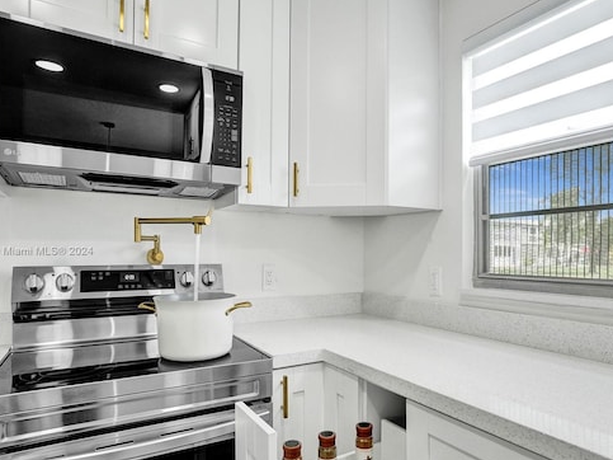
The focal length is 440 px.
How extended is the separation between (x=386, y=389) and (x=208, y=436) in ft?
1.76

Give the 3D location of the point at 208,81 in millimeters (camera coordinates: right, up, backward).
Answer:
(-341, 520, -1614)

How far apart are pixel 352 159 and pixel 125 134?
0.84 m

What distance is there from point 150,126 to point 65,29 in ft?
1.16

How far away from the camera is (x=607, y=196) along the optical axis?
1.37 metres

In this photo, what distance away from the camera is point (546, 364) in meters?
1.27

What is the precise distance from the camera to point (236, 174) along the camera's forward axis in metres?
1.68

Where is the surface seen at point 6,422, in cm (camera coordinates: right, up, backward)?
(-72, -46, -109)

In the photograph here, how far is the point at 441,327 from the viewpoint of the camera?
6.12ft

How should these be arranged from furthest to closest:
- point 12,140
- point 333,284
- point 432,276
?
point 333,284 → point 432,276 → point 12,140

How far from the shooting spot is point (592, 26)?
1.41 meters

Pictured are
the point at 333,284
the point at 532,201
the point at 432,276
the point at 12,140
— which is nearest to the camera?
the point at 12,140

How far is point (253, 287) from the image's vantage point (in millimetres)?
2091

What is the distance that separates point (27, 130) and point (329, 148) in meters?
1.03

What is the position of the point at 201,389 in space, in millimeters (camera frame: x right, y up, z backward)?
(-307, -469, -1295)

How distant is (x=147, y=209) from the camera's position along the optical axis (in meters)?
1.88

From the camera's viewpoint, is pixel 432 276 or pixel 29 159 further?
pixel 432 276

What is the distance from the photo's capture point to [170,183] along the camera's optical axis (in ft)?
5.43

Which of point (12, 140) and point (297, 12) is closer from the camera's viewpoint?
point (12, 140)

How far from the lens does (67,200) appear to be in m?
1.76

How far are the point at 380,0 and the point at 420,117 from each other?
48cm

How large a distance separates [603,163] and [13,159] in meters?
1.82
